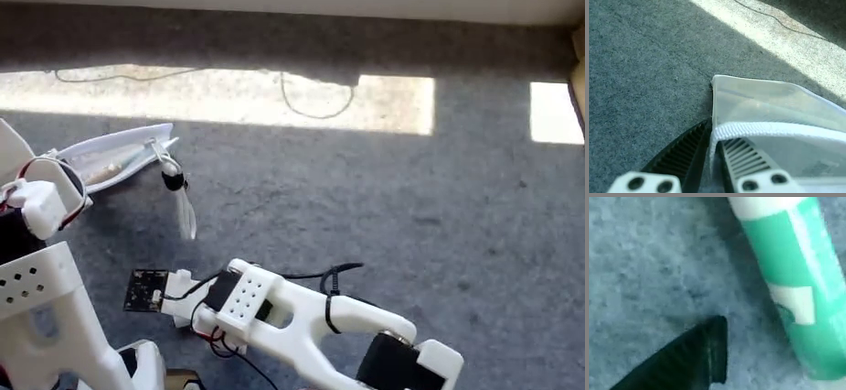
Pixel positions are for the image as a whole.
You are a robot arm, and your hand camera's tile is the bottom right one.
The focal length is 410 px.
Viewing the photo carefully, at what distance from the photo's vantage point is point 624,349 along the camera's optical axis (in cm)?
12.9

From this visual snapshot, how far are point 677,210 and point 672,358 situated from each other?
0.038 meters

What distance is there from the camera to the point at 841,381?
0.110 metres

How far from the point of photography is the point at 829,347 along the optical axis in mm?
105

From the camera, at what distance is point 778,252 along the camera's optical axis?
0.308 ft

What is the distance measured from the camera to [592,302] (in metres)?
0.122

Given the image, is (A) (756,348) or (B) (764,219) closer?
(B) (764,219)

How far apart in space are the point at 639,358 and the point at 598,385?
0.017 meters

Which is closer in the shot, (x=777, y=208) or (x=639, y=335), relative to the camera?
(x=777, y=208)

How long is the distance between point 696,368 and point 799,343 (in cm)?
2.8

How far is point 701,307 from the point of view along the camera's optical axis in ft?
0.394

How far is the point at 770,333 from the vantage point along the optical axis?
122 millimetres

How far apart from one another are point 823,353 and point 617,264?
6.1 cm

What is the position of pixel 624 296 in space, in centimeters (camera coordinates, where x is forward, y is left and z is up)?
(12.0, 2.6, -0.1)

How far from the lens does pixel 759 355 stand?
126 mm

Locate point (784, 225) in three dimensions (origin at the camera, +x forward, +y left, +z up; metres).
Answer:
(0.090, -0.015, 0.015)

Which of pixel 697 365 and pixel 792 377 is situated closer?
pixel 697 365

